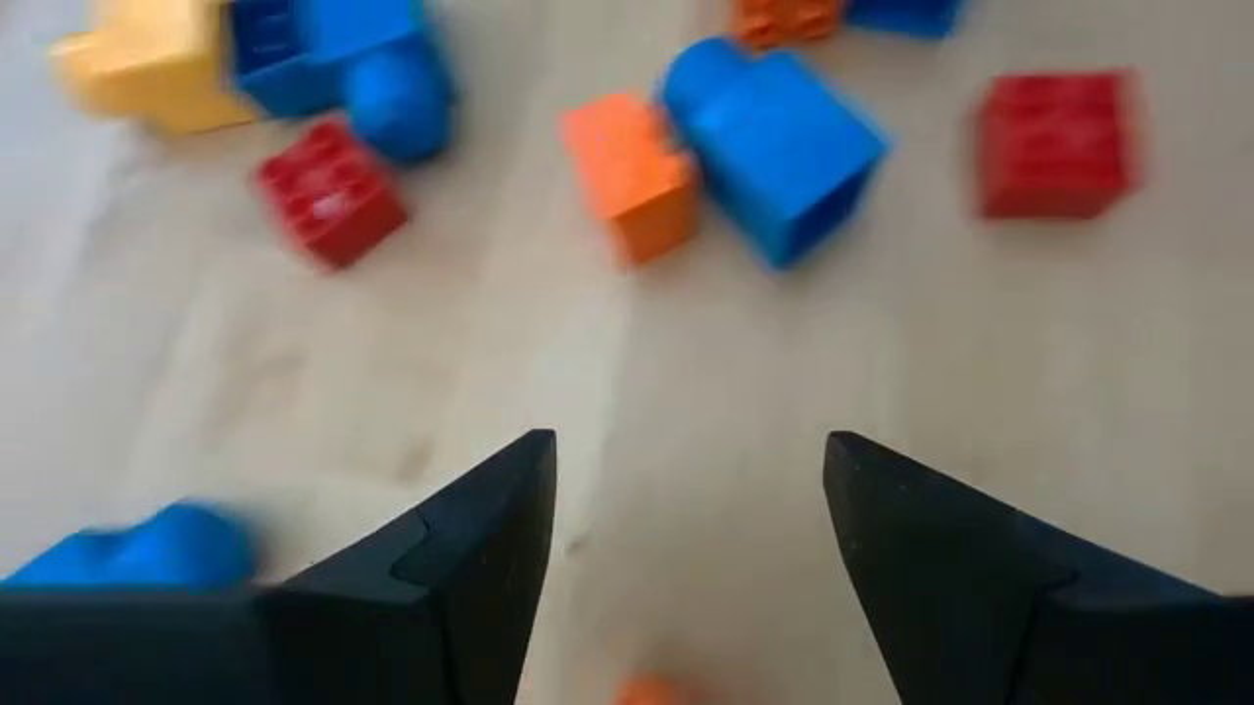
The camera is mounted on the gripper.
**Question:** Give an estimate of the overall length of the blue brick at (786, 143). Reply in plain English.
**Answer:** The maximum extent of the blue brick at (786, 143) is roughly 6.0 centimeters.

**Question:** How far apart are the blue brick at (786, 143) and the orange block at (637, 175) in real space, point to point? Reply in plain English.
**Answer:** The actual distance between the blue brick at (786, 143) and the orange block at (637, 175) is close to 3.6 centimeters.

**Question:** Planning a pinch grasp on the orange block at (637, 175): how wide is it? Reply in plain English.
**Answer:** To grasp the orange block at (637, 175), the gripper must open about 2.5 centimeters.

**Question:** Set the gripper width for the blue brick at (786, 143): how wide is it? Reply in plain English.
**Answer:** A grasp on the blue brick at (786, 143) requires a jaw opening of about 3.7 centimeters.

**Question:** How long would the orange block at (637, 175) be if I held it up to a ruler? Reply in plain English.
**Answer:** The physical length of the orange block at (637, 175) comes to roughly 4.2 centimeters.

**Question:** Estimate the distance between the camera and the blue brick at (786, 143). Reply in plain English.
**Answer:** In camera coordinates, the blue brick at (786, 143) has a depth of 15.2 centimeters.

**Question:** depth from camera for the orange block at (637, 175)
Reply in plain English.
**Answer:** The z-distance from the camera to the orange block at (637, 175) is 15.5 centimeters.

